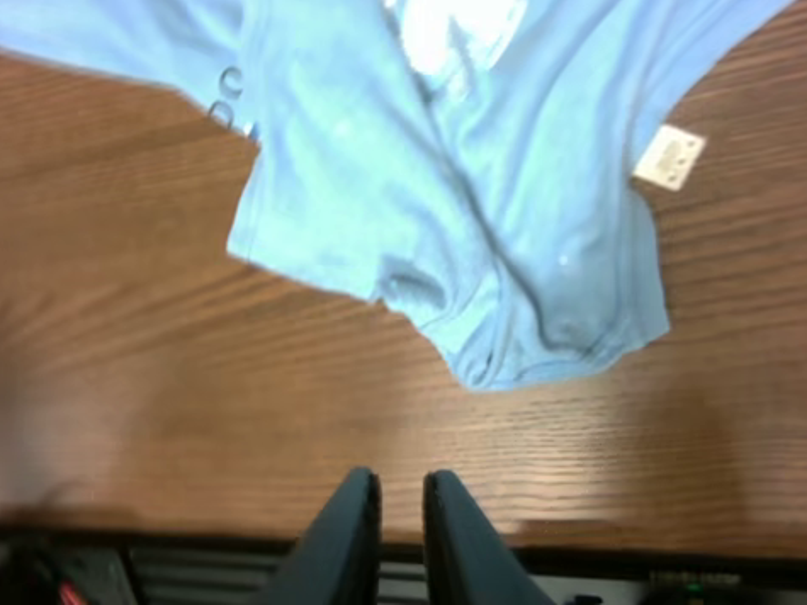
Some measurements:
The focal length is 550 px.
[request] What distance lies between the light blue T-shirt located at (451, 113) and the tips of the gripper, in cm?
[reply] Around 23.3 centimetres to the light blue T-shirt located at (451, 113).
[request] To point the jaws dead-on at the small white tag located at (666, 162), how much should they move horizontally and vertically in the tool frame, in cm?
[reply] The sideways and vertical offset from the gripper's axis to the small white tag located at (666, 162) is 12.8 centimetres right and 2.0 centimetres up.
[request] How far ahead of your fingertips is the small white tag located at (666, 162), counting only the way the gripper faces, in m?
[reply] Looks like 0.197 metres.
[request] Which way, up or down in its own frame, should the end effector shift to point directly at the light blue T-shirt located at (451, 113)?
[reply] In the end effector's frame, pointing straight at the light blue T-shirt located at (451, 113) requires the gripper to move up.
